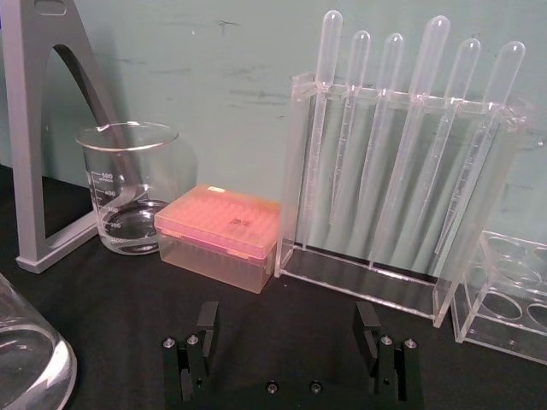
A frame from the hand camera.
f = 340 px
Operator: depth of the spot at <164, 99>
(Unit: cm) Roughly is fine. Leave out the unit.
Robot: 37
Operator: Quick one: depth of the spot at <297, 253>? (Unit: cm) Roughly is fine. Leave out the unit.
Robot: 37
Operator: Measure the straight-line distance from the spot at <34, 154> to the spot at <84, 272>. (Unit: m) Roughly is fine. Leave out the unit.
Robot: 0.12
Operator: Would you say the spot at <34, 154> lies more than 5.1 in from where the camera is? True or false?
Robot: true
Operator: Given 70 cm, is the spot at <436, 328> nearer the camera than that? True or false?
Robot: true
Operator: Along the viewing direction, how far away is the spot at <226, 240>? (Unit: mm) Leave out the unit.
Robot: 300
